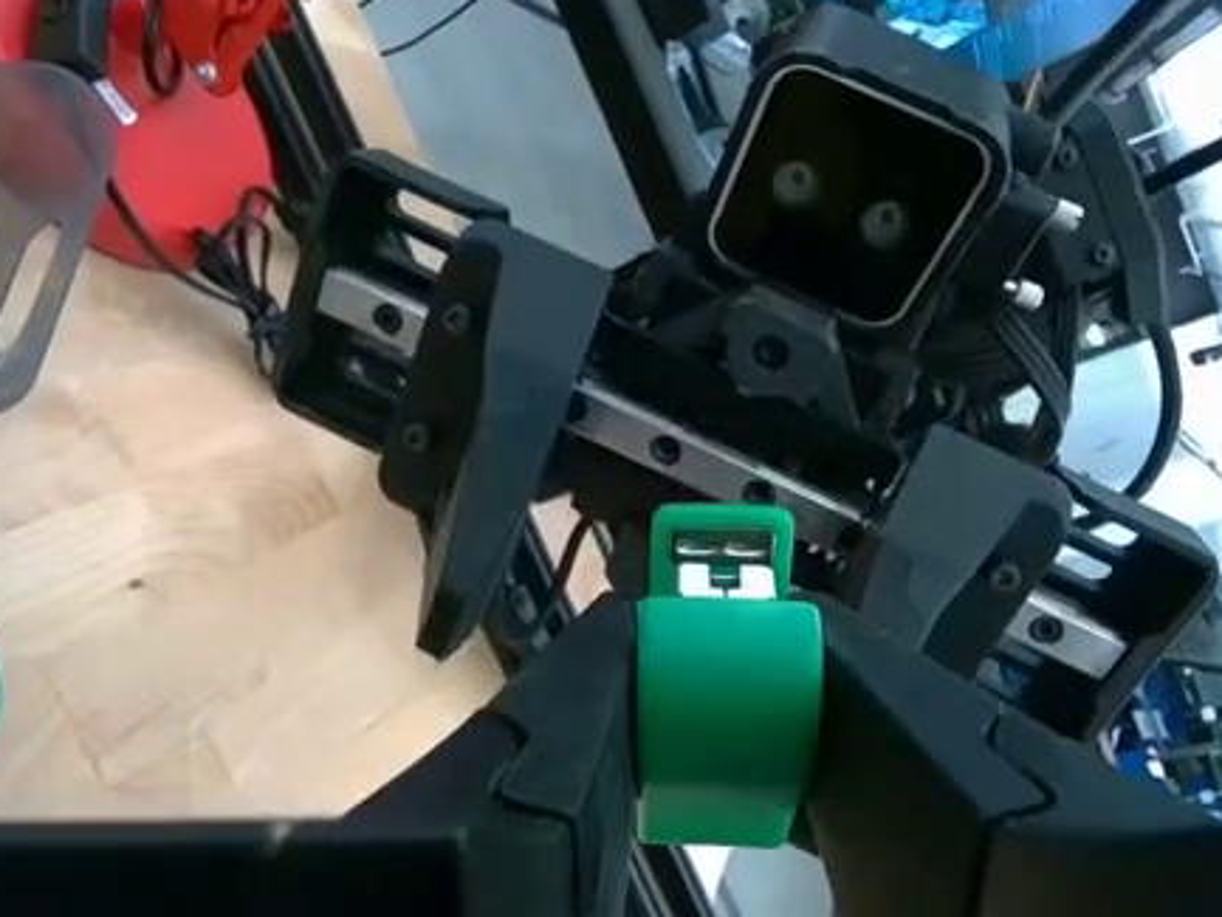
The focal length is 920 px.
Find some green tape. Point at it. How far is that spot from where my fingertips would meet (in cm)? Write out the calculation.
Where the fingertips would meet: at (707, 624), depth ~ 11.0 cm
Green tape: at (732, 650), depth ~ 8.7 cm
Ahead = object depth - fingertip depth = 8.7 - 11.0 = -2.3 cm
Right of the fingertips ~ 0.0 cm
Down from the fingertips ~ -0.1 cm
Straight-line distance = sqrt(ahead**2 + right**2 + down**2) = sqrt((-2.3)**2 + 0.0**2 + (-0.1)**2) = 2.3 cm
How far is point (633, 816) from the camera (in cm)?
9.4
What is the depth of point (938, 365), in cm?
22.0
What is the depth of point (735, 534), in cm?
9.9
